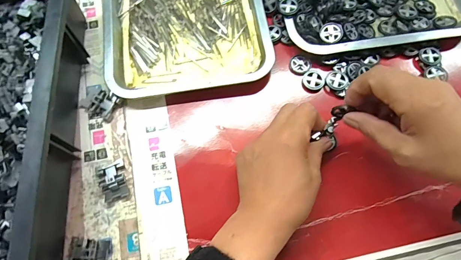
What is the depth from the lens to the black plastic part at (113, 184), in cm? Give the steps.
Edges: (108, 165), (120, 199)
Actual size across the line of sight ≈ 4.1 cm
Size in pixels = √((120 − 108)² + (199 − 165)²) = 36 px
Focal length ≈ 300 px
Distance from the camera = focal length × actual size / size in pixels = 300 × 4.1 / 36 = 34.2 cm
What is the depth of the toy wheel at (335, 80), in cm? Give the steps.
Edges: (325, 80), (349, 80)
Actual size across the line of sight ≈ 3.0 cm
Size in pixels = 349 − 325 = 24 px
Distance from the camera = focal length × actual size / size in pixels = 300 × 3.0 / 24 = 37.5 cm
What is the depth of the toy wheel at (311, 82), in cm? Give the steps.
Edges: (301, 81), (325, 81)
Actual size across the line of sight ≈ 3.0 cm
Size in pixels = 325 − 301 = 24 px
Distance from the camera = focal length × actual size / size in pixels = 300 × 3.0 / 24 = 37.5 cm
